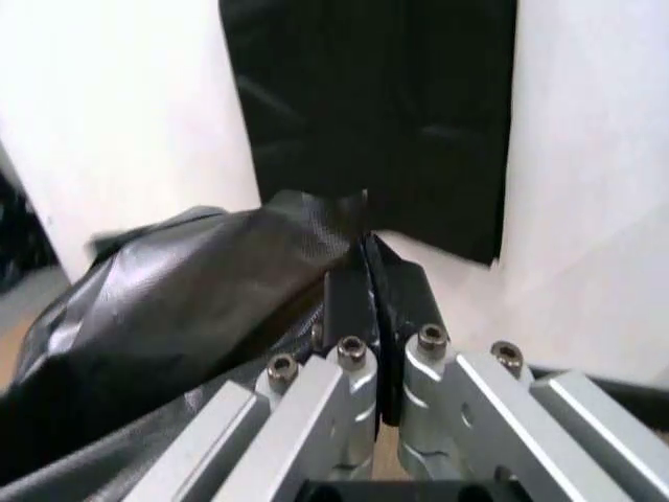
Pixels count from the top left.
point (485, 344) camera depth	49.5 centimetres
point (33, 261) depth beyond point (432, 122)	61.7 centimetres
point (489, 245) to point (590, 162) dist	11.9 centimetres
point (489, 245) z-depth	37.5 centimetres
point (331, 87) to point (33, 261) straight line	105.3 centimetres
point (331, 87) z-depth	38.6 centimetres
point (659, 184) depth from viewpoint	34.2 centimetres
